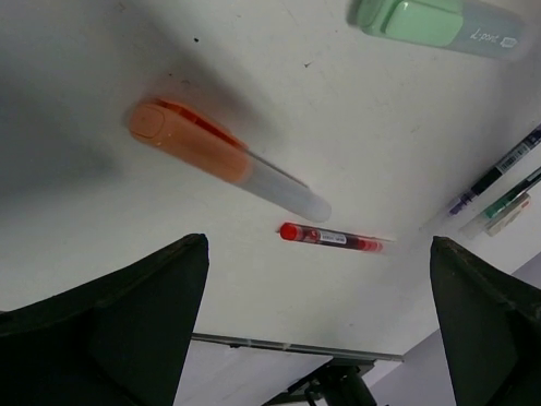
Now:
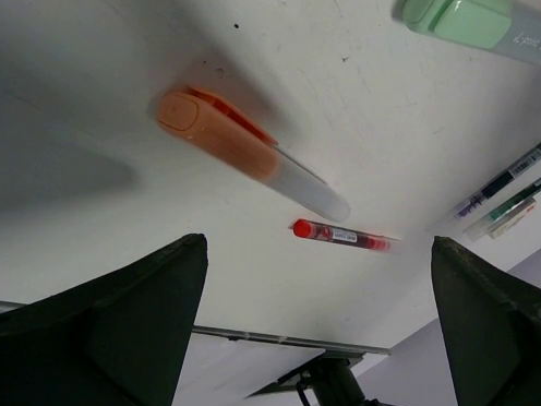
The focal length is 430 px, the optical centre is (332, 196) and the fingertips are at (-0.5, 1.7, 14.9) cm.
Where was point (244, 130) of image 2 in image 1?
[212, 136]
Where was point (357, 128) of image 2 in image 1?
[330, 129]
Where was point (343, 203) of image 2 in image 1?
[323, 204]
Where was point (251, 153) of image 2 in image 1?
[220, 157]
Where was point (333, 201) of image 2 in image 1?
[312, 202]
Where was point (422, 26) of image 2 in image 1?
[374, 29]
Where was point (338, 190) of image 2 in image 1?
[317, 191]
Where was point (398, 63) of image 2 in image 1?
[361, 66]
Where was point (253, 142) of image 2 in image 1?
[222, 146]
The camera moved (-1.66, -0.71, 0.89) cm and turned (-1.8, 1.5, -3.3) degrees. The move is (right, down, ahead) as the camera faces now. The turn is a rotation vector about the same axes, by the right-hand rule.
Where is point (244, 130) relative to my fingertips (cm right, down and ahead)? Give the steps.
Match in image 1: (212, 136)
Lens distortion: small
Corrected for the turn = (212, 136) rotated by (1.8, -1.5, 3.3) degrees = (203, 114)
Disparity in x = 203 - 244 = -41 px
Pixels from centre = 203 - 332 = -129 px
Depth = (focal length * move right - pixels from centre * move ahead) / disparity = (430 * (-1.66) - (-129) * 0.89) / (-41) = (-713.8 - (-114.81)) / (-41) = -598.99 / (-41) = 14.6 cm
Right of the camera = (x - centre x) * depth / focal length = (244 - 332) * 14.6 / 430 = -3.0 cm
Down from the camera = (y - centre y) * depth / focal length = (130 - 196) * 14.6 / 430 = -2.2 cm
From the fingertips = (right, down, depth) - fingertips = (-3.0, -2.2, 14.6) - (-0.5, 1.7, 14.9) = (-2.5, -3.9, -0.3) cm
Is that point where the fingertips would close? no
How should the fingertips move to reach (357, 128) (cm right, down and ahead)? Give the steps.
Match in image 1: (330, 129)
Lens distortion: small
Corrected for the turn = (330, 129) rotated by (1.8, -1.5, 3.3) degrees = (323, 115)
Disparity in x = 323 - 357 = -34 px
Pixels from centre = 323 - 332 = -9 px
Depth = (focal length * move right - pixels from centre * move ahead) / disparity = (430 * (-1.66) - (-9) * 0.89) / (-34) = (-713.8 - (-8.01)) / (-34) = -705.79 / (-34) = 20.8 cm
Right of the camera = (x - centre x) * depth / focal length = (357 - 332) * 20.8 / 430 = 1.2 cm
Down from the camera = (y - centre y) * depth / focal length = (128 - 196) * 20.8 / 430 = -3.3 cm
From the fingertips = (right, down, depth) - fingertips = (1.2, -3.3, 20.8) - (-0.5, 1.7, 14.9) = (1.7, -5.0, 5.9) cm
Is that point where the fingertips would close? no
